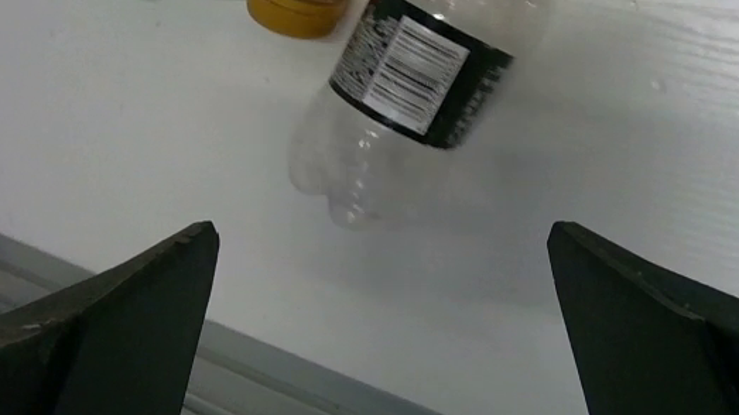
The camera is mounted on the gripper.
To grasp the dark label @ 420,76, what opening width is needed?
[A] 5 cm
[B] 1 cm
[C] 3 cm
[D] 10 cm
[A] 5 cm
